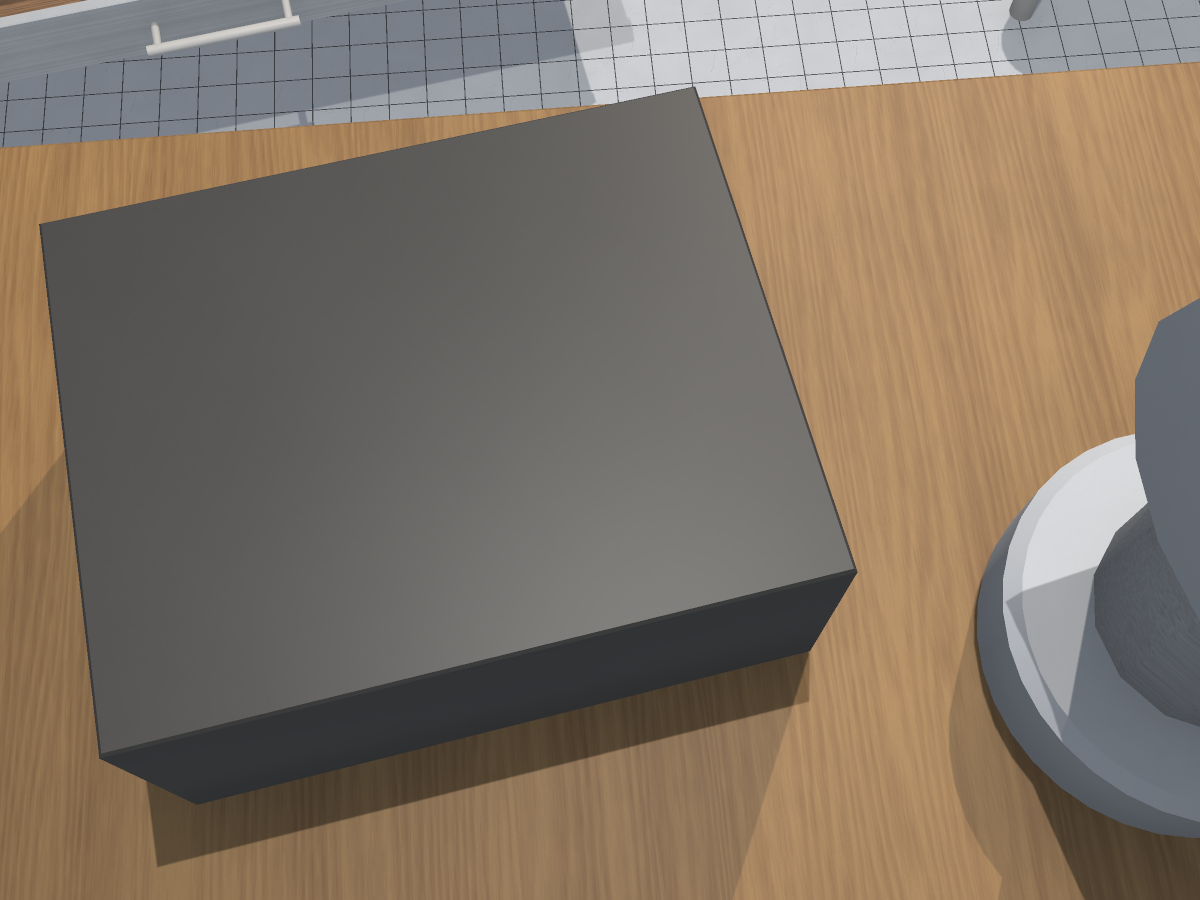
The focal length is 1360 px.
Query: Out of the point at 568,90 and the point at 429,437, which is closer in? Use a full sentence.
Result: Of the point at 568,90 and the point at 429,437, the one in front from the camera's view is the point at 429,437.
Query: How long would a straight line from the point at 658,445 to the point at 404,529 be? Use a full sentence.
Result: The point at 404,529 lies at a distance from the point at 658,445 of about 6.3 centimetres.
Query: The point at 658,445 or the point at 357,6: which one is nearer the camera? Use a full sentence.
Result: Comparing the point at 658,445 with the point at 357,6, the nearer to the camera is the point at 658,445.
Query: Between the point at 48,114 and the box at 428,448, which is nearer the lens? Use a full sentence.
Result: Out of the box at 428,448 and the point at 48,114, closest to the camera is the box at 428,448.
